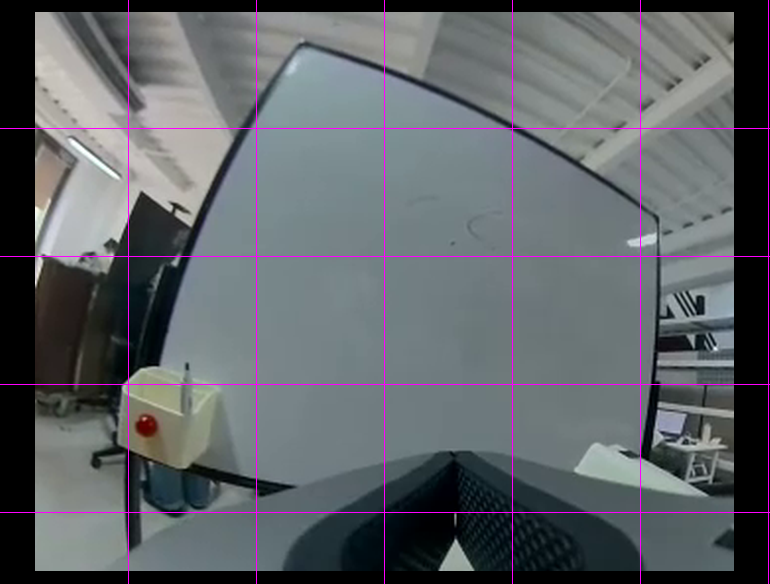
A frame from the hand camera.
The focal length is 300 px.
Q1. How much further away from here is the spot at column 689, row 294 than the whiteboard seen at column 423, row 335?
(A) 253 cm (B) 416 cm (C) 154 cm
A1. A

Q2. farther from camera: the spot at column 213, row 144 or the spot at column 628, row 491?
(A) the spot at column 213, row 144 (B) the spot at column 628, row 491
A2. A

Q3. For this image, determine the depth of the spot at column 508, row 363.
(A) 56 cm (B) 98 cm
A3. A

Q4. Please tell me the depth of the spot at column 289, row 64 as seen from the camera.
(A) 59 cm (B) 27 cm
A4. A

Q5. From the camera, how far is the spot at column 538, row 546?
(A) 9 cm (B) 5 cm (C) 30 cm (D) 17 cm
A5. B

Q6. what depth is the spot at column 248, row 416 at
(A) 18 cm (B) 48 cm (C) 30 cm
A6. B

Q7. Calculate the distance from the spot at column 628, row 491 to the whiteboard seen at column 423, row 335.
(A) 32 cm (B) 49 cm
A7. B

